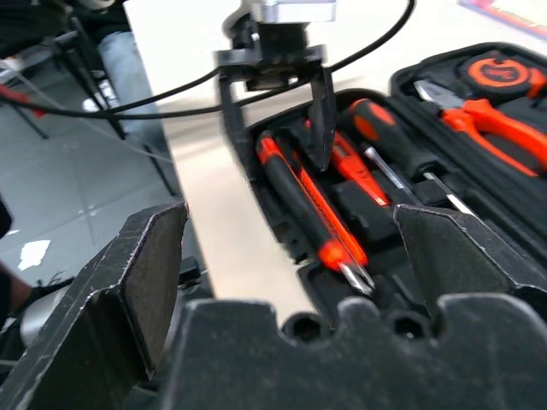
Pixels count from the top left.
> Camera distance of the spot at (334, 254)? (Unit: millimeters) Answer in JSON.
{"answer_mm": 196}
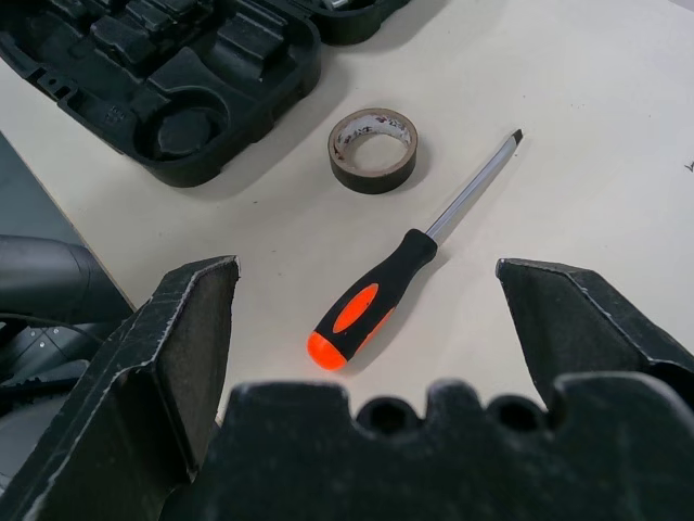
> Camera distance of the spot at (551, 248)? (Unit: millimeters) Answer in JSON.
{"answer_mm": 221}
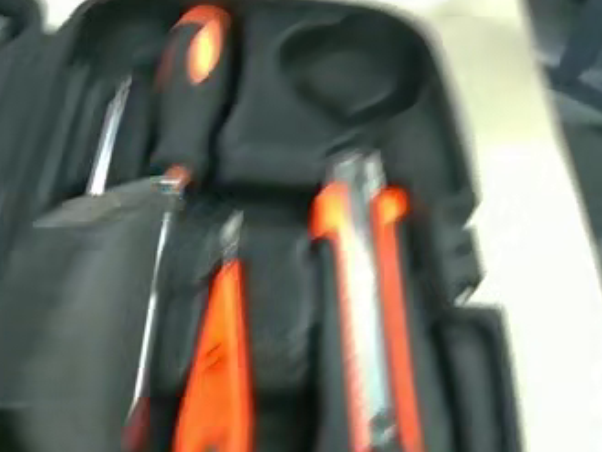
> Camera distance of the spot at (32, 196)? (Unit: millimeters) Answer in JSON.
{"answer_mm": 218}
